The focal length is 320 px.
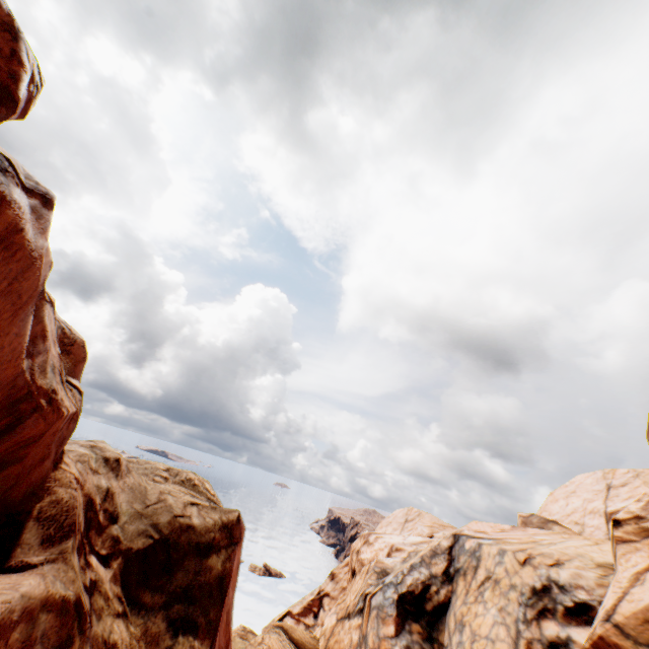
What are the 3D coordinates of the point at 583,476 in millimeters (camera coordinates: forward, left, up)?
(43188, -34483, -20177)

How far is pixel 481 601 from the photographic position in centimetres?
1798

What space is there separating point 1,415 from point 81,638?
4.20 meters

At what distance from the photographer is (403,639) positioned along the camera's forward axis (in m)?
19.2

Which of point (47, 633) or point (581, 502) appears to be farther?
point (581, 502)

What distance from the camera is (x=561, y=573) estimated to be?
16484 millimetres

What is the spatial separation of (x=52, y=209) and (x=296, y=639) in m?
35.1

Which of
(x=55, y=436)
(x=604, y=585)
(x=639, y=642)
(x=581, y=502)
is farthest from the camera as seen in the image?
(x=581, y=502)

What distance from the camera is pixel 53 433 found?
7066 mm

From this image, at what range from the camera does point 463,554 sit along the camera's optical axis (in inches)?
846

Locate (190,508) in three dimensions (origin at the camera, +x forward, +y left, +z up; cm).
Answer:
(1150, 476, -652)

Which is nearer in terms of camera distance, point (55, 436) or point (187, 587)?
point (55, 436)

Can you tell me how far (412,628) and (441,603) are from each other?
235 cm

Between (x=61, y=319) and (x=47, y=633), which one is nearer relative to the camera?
(x=47, y=633)

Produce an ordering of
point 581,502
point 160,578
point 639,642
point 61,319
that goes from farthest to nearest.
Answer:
point 581,502
point 639,642
point 61,319
point 160,578

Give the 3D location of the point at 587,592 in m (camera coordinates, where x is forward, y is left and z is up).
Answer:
(15.38, -12.47, -12.71)

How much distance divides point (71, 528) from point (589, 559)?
23.9 m

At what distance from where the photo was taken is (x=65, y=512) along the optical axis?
693cm

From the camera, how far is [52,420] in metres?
6.56

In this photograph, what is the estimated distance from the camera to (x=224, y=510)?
12.1m

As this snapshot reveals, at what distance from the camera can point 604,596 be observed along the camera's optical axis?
14938 mm

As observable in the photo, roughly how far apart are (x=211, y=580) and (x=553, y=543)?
824 inches

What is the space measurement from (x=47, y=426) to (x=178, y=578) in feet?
20.0
